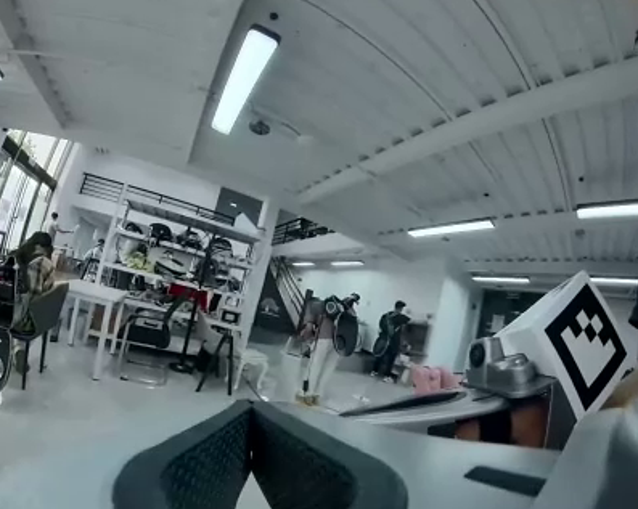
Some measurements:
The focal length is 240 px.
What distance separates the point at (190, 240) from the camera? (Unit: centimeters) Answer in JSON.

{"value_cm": 276.8}

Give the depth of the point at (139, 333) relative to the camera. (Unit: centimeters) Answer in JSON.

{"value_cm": 179.3}

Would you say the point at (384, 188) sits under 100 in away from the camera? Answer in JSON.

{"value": false}

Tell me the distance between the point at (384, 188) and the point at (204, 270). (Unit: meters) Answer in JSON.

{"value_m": 2.627}

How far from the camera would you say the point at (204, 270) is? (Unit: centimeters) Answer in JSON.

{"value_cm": 258.1}

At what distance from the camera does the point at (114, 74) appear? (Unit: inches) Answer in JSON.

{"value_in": 63.4}

